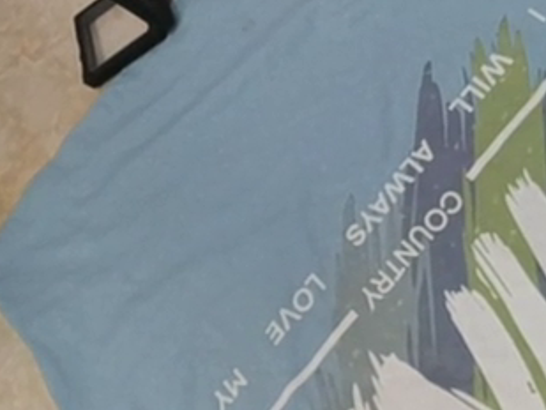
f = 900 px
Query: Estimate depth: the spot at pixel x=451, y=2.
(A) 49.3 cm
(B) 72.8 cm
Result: (A)
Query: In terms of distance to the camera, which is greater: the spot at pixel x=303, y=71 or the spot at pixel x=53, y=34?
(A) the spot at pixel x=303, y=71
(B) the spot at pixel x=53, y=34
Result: (B)
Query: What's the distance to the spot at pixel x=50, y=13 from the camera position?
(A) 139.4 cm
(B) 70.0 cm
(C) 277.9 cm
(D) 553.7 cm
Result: (B)
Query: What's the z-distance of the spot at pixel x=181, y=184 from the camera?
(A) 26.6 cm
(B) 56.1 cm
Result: (B)
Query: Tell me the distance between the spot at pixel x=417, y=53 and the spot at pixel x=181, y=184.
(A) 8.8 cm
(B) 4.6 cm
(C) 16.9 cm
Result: (C)
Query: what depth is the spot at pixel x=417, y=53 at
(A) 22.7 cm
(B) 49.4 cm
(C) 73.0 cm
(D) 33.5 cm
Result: (B)
